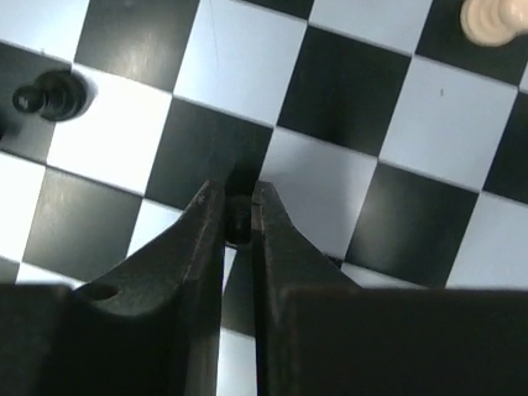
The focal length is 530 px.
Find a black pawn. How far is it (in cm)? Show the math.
Pixel: (53, 97)
Edge pixels: (50, 72), (50, 120)
Size in pixels = 120 - 72 = 48 px
Real size ≈ 1.4 cm
Depth = focal length × real size / size in pixels = 530 × 1.4 / 48 = 15.5 cm
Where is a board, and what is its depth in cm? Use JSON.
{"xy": [458, 157], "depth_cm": 15.5}
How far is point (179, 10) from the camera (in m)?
0.155
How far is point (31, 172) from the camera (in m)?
0.163
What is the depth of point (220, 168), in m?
0.159
